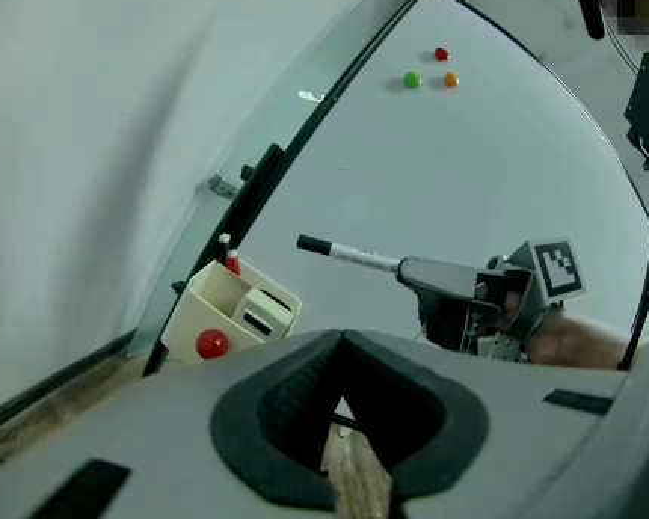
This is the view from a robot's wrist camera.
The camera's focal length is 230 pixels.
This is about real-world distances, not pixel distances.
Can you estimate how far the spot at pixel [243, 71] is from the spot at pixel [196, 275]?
~81.5 centimeters
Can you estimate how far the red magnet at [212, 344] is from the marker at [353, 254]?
~16.8 centimeters
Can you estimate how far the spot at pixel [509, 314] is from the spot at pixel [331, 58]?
~137.9 centimeters
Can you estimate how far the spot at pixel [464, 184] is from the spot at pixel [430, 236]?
~10.4 centimeters
